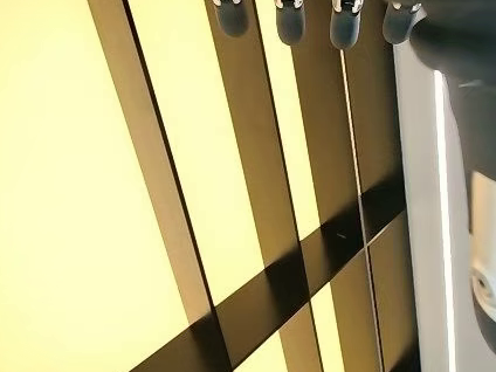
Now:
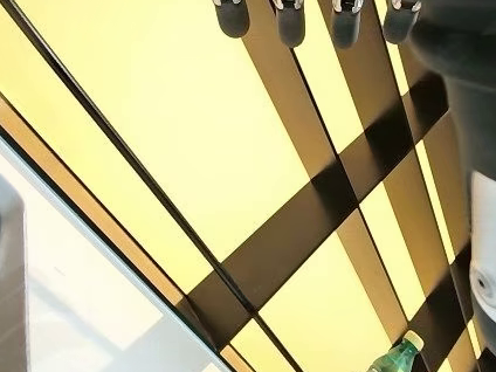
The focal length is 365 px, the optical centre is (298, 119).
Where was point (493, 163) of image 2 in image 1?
on the gripper
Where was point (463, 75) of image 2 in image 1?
on the gripper
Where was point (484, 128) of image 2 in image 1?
on the gripper
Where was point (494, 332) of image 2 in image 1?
on the gripper
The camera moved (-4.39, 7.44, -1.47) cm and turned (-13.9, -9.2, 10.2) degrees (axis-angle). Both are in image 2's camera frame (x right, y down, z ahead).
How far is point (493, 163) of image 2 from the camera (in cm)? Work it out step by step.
Same point in image 1: it moves with the camera, so can't triangulate
Depth ≈ 7.2 cm
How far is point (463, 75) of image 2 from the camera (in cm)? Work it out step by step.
Same point in image 1: it moves with the camera, so can't triangulate
Depth ≈ 6.4 cm
